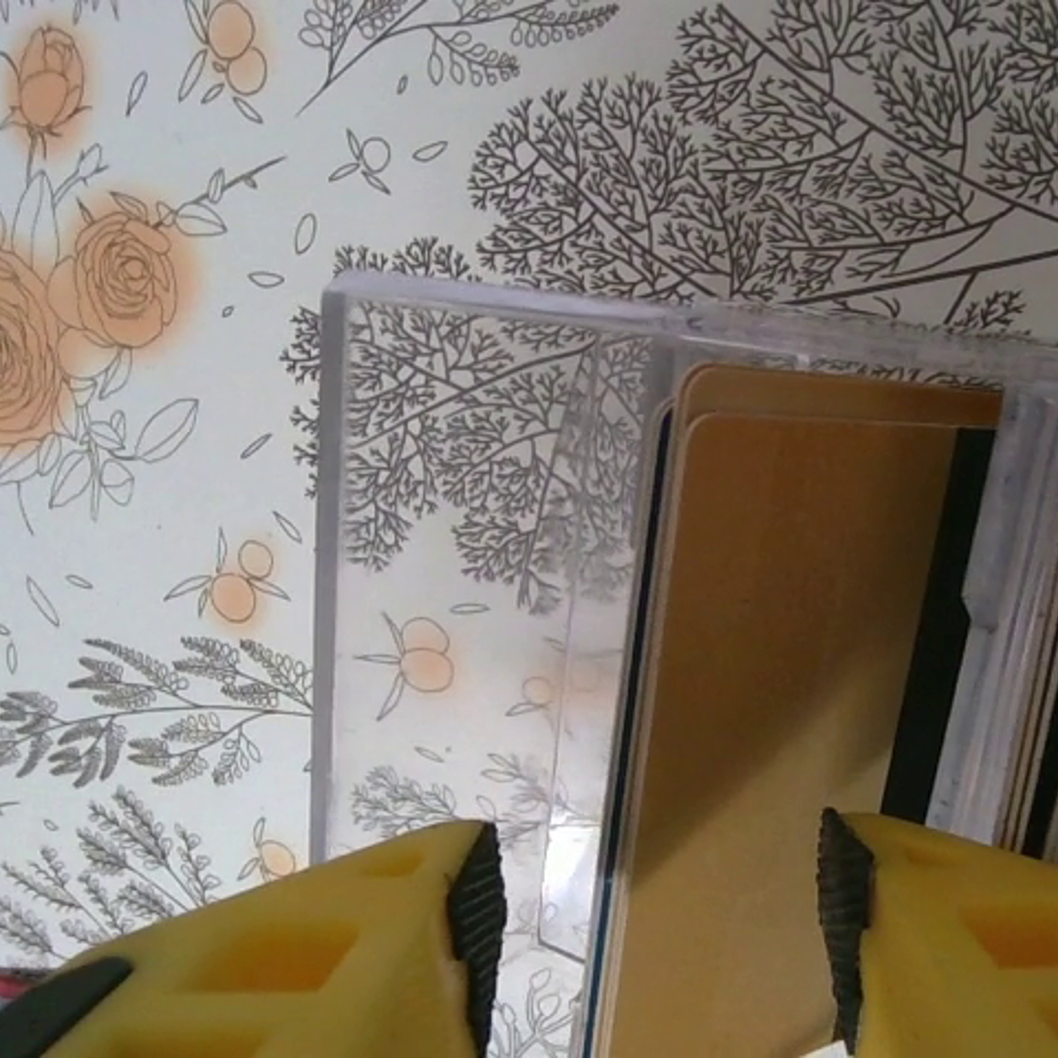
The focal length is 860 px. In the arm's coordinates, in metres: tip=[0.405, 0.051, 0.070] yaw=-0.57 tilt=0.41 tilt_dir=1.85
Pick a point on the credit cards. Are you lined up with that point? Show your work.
Credit cards: at (801, 728)
Where the gripper would land: (663, 856)
Gap right in the image ≈ 0.014 m
Gap up in the image ≈ 0.014 m
Image right, in the arm's axes = (cos(yaw), sin(yaw)) = (cos(-0.57), sin(-0.57)) = (0.842, -0.540)
Image up, in the arm's axes = (-sin(yaw), cos(yaw)) = (0.540, 0.842)
Move = gap right × image right + gap up × image up = 0.014 × (0.842, -0.540) + 0.014 × (0.540, 0.842) = (0.019, 0.004) m
Goal = tip + move = (0.405, 0.051) + (0.019, 0.004) = (0.424, 0.055) m
Length of the move = √(0.019² + 0.004²) = 0.019 m
Lined up (within 0.02 m)? 0.019 < 0.02, so yes
